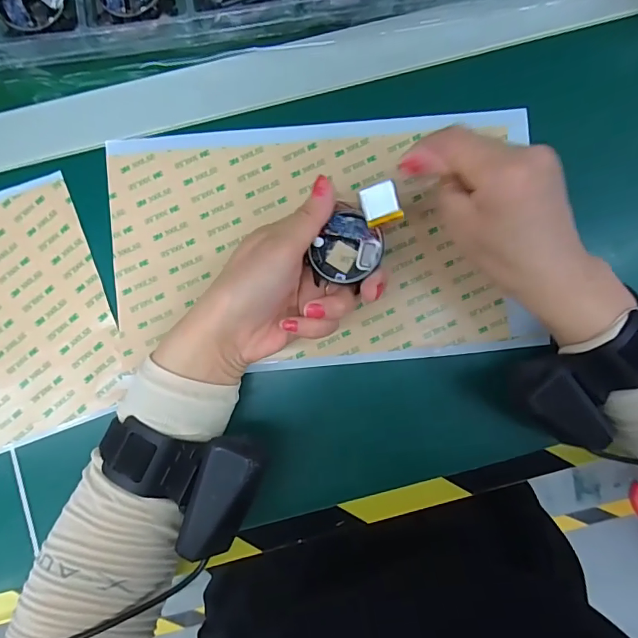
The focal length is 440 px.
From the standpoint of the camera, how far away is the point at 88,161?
1.015 feet

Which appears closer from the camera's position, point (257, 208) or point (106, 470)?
point (106, 470)

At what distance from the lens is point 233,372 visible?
0.265 metres

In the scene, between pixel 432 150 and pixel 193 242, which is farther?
pixel 193 242

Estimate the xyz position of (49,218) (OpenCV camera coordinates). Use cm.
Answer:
(-18.7, -7.0, 30.6)

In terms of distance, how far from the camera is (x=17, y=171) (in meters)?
0.311

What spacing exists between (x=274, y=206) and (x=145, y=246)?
95 mm

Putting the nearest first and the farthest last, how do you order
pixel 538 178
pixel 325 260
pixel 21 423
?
pixel 538 178 < pixel 325 260 < pixel 21 423

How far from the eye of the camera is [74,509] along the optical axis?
0.248 m

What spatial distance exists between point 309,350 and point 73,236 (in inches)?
7.17

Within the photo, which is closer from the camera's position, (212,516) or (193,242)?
(212,516)

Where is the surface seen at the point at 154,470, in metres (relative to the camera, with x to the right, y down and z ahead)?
(-0.091, 0.084, 0.244)

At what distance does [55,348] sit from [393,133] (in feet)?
0.918

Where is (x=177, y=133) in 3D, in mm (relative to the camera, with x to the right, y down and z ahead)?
(-100, -131, 313)

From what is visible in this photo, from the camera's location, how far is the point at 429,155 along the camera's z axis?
0.782 feet

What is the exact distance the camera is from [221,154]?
31.1 cm

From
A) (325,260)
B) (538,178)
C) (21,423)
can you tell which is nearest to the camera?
(538,178)

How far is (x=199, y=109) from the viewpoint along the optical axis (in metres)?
0.311

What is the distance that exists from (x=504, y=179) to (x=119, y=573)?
29.1 centimetres

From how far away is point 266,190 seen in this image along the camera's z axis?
31.3 cm

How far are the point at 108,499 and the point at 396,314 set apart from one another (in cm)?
21.0

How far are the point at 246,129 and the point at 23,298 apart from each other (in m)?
0.194

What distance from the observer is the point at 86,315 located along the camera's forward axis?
1.004ft
